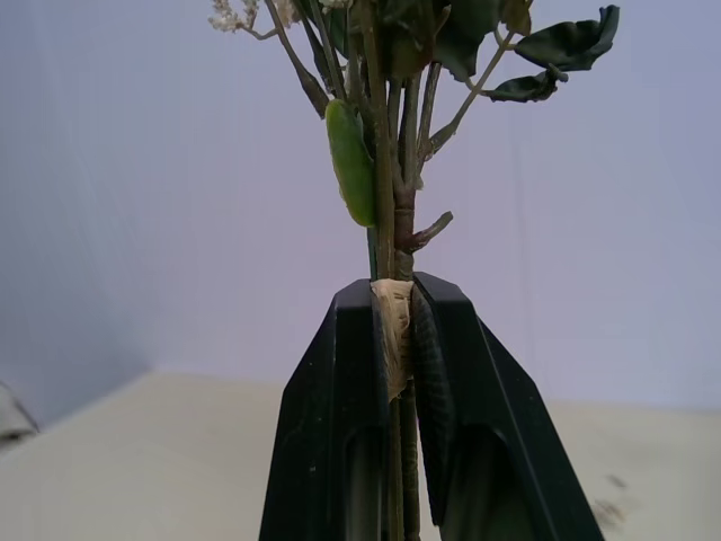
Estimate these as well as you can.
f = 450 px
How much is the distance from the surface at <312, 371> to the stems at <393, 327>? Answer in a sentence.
The Euclidean distance from the surface at <312, 371> to the stems at <393, 327> measures 1.1 in.
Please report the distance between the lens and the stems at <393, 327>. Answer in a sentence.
The camera is separated from the stems at <393, 327> by 3.7 in.
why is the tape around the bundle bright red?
It isn't red, the wrap is beige.
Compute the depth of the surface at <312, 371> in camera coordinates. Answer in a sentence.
The z-distance from the camera to the surface at <312, 371> is 2.7 in.
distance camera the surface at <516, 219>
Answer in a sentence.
Seen from the camera, the surface at <516, 219> lies at a depth of 21.0 in.
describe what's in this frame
A black two-fingered gripper is holding a bundle of plant stems with green leaves and small whitish flowers, in front of a pale wall and a light surface.
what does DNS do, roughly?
Translates domain names to IP addresses
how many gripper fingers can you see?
Two
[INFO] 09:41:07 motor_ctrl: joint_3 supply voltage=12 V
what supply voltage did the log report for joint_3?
The log reported 12 V for joint_3.
